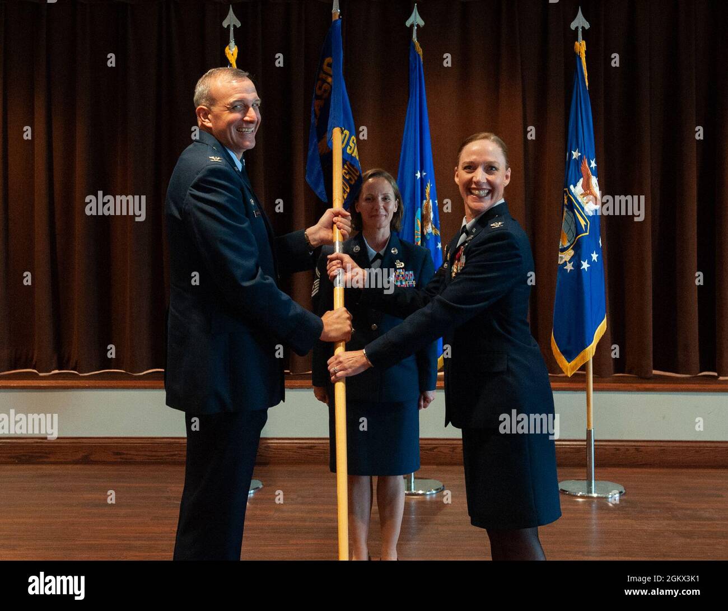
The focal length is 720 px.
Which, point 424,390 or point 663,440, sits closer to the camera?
point 424,390

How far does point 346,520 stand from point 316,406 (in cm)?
263

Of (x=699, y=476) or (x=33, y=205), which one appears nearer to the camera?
(x=699, y=476)

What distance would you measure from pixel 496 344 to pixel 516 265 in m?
0.24

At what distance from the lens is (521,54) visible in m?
5.00

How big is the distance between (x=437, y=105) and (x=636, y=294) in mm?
1933

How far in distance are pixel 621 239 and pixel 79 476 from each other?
3956 mm

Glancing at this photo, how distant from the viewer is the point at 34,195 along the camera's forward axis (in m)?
5.18

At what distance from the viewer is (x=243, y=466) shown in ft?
6.98

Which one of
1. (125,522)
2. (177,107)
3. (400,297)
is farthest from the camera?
(177,107)

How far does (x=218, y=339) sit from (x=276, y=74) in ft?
11.6

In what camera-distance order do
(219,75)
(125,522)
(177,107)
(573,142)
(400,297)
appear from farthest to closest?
(177,107)
(573,142)
(125,522)
(400,297)
(219,75)

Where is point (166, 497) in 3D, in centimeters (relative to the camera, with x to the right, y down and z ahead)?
(-111, 107, 401)

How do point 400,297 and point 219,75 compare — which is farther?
point 400,297

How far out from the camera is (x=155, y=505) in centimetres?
385

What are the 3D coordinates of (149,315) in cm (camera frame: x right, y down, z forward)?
(-155, 7, 516)

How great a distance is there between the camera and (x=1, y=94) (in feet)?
16.9

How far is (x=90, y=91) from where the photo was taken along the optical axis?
201 inches

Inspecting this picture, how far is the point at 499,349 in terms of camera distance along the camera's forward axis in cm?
208

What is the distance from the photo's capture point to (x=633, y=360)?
5.04 m

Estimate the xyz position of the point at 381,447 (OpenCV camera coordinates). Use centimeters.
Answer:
(7, 56, 286)

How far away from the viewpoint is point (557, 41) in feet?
16.3

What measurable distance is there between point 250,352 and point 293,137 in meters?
3.22
